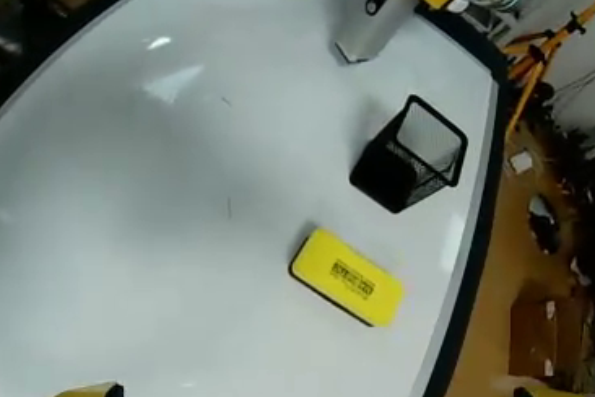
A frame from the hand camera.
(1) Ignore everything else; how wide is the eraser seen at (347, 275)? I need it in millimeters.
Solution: Approx. 53 mm.
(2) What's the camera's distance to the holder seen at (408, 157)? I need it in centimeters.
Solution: Approx. 29.7 cm.
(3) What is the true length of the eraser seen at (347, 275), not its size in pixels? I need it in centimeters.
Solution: Approx. 11.2 cm.
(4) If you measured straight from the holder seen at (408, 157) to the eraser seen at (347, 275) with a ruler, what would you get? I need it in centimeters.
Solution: Approx. 12.4 cm.
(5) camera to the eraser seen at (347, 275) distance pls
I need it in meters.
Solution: Approx. 0.319 m.
